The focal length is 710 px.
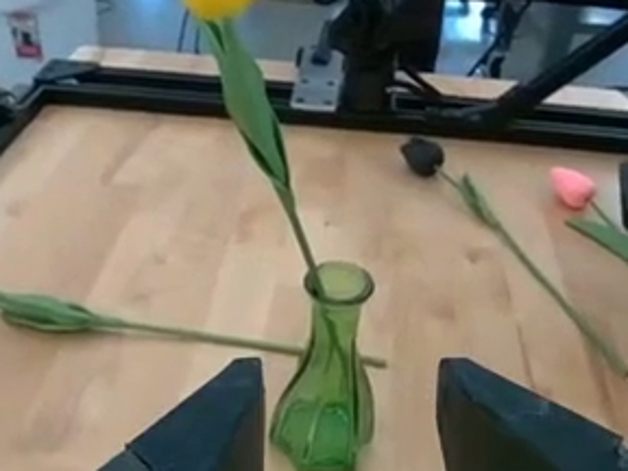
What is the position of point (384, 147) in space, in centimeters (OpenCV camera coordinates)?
(7.5, -9.4, 77.2)

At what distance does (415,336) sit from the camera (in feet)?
1.734

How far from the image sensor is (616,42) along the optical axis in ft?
2.382

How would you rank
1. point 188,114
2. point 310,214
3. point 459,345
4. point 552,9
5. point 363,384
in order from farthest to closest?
1. point 552,9
2. point 188,114
3. point 310,214
4. point 459,345
5. point 363,384

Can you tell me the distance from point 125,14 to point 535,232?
3.224 meters

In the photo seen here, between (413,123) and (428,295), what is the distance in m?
0.283

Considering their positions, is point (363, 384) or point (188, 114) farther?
point (188, 114)

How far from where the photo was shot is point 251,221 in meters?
0.640

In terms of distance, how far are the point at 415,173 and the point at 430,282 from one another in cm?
17.9

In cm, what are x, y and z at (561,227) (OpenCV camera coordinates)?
(22.9, -0.6, 66.4)

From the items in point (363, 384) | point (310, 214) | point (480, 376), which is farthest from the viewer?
point (310, 214)

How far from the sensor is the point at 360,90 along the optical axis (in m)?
0.782

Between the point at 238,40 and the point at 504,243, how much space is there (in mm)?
428

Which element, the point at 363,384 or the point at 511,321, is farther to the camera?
the point at 511,321

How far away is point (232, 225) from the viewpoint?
0.635 m

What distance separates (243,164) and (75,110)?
22.5cm

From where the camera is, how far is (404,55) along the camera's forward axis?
2.815ft

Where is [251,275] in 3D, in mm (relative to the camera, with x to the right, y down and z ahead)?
(-51, 34, 576)

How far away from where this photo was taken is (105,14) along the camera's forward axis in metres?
3.466

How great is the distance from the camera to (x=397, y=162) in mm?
746

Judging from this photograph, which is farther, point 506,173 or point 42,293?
point 506,173

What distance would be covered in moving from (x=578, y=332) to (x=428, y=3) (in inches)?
13.51

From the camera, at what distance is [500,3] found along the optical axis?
4.142 feet
